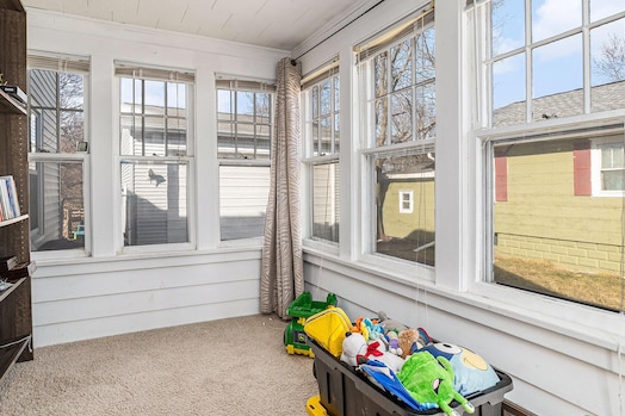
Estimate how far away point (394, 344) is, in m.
1.74
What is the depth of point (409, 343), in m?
1.75
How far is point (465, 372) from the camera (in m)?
1.43
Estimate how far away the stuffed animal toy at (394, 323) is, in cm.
211.7
